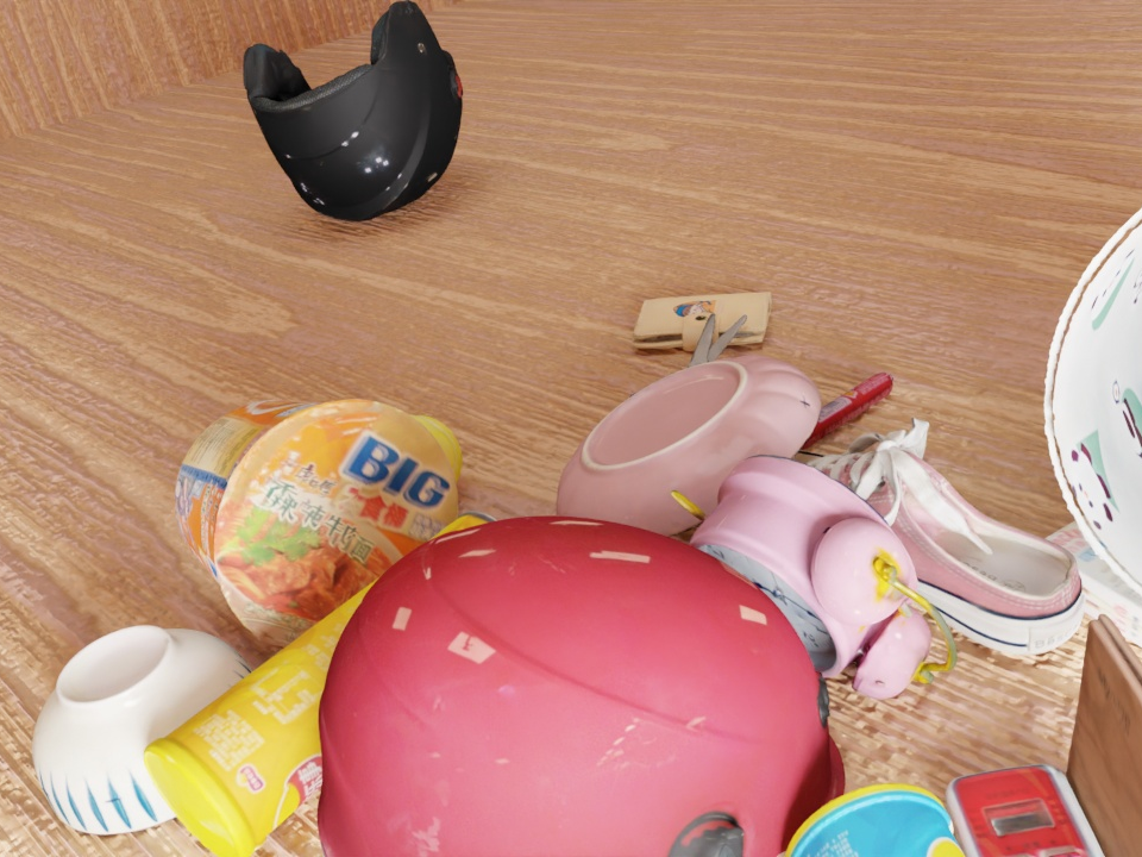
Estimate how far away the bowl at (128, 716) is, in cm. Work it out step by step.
Edge pixels: (186, 628), (80, 832)
Actual size ~ 12.3 cm
Size in pixels = sqrt((186 - 80)**2 + (832 - 628)**2) = 230 px
Focal length ~ 1090 px
Depth = focal length * actual size / size in pixels = 1090 * 12.3 / 230 = 58.3 cm
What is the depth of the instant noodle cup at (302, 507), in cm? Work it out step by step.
Edge pixels: (219, 590), (448, 427)
Actual size ~ 17.2 cm
Size in pixels = sqrt((448 - 219)**2 + (590 - 427)**2) = 281 px
Depth = focal length * actual size / size in pixels = 1090 * 17.2 / 281 = 66.7 cm
